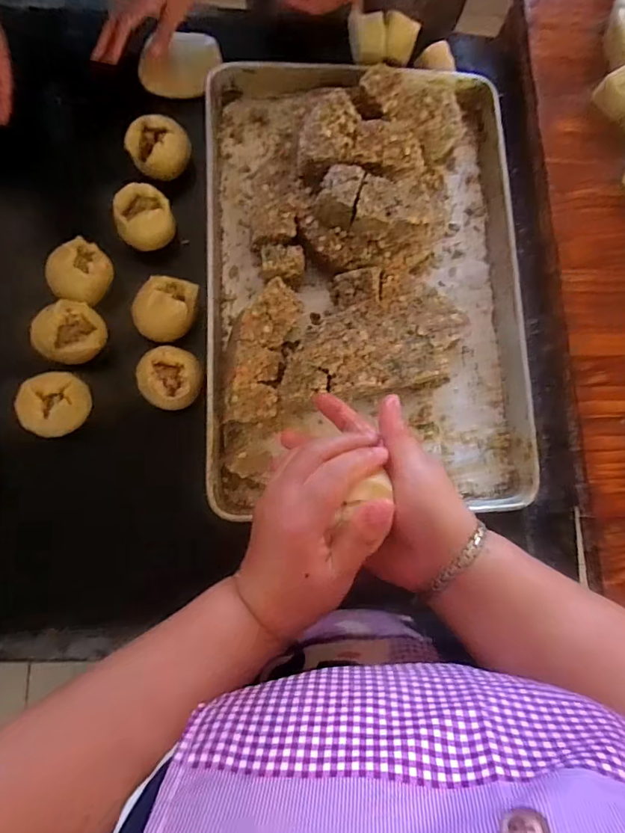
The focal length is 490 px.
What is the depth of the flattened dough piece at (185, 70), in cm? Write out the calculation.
Endpoints: (138, 63), (221, 63)
Actual span ≈ 12.0 cm
Apparent span = 221 - 138 = 83 px
Depth = focal length × actual span / apparent span = 490 × 12.0 / 83 = 70.8 cm
